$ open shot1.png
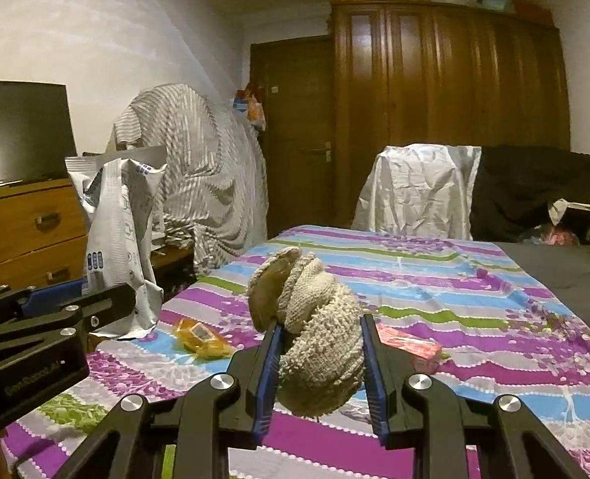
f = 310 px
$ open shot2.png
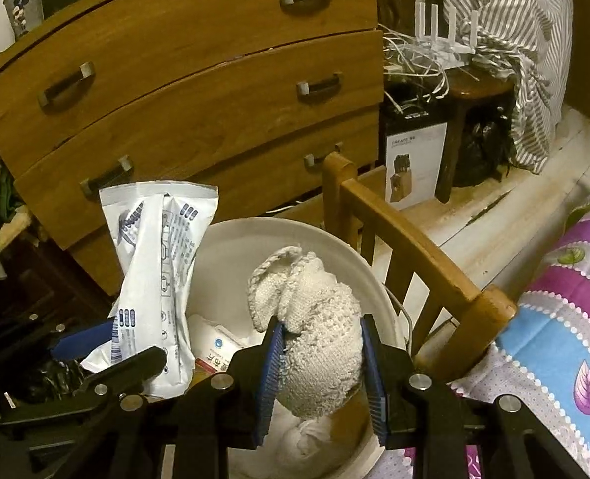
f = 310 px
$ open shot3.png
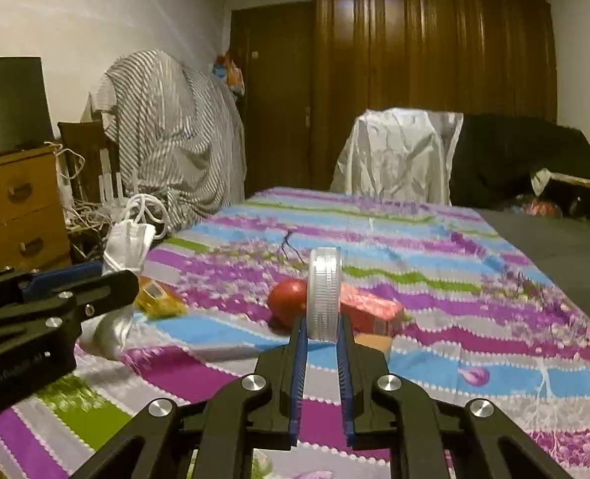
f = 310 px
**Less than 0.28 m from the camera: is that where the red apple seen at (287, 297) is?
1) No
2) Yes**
1

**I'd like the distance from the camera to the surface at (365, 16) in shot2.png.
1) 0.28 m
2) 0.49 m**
2

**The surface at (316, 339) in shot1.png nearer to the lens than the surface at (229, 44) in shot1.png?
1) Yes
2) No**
1

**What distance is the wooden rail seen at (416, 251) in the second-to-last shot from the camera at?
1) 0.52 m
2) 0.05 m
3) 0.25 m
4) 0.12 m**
3

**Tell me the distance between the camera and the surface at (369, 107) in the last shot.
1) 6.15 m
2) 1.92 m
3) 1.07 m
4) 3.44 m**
2

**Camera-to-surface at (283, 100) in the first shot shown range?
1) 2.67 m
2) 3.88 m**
1

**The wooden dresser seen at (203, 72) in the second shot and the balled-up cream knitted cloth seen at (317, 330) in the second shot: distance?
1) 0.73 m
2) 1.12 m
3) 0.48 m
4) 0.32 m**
3

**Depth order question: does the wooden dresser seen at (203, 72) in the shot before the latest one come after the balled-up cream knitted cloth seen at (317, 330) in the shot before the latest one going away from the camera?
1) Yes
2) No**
1

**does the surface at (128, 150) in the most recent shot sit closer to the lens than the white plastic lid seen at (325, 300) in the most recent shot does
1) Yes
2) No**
2

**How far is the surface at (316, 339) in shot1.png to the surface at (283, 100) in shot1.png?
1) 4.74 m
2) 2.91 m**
2

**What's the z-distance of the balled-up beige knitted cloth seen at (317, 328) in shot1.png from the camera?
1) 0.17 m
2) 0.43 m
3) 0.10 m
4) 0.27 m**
3

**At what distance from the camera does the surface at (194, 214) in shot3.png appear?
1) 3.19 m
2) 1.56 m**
2

